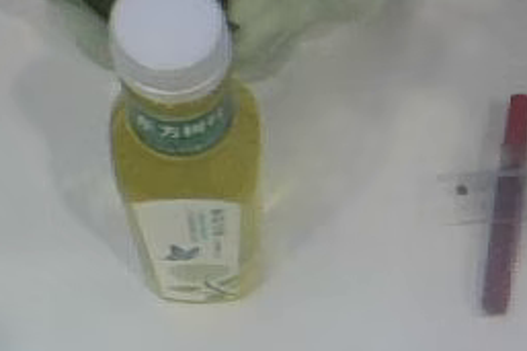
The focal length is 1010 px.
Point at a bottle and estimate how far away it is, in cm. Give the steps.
Position in the image: (185, 124)
Endpoints: (111, 140), (259, 138)
Size in pixels = sqrt((259 - 111)^2 + (140 - 138)^2) = 148 px
Actual size: about 5.8 cm
Distance = focal length * actual size / size in pixels = 1010 * 5.8 / 148 = 39.6 cm
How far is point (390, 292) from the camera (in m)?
0.526
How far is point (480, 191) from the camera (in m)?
0.547
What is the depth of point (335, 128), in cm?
55.9
